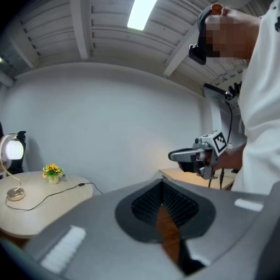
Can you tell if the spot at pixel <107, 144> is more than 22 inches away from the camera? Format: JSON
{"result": true}
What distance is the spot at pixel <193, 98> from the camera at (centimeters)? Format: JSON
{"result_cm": 160.2}
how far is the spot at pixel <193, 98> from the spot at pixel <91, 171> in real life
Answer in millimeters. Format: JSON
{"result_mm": 2567}
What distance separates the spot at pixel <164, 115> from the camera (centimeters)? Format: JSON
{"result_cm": 145.2}
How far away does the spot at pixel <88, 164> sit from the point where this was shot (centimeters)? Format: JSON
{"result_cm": 122.0}
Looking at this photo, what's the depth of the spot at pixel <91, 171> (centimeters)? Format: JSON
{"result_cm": 122.6}
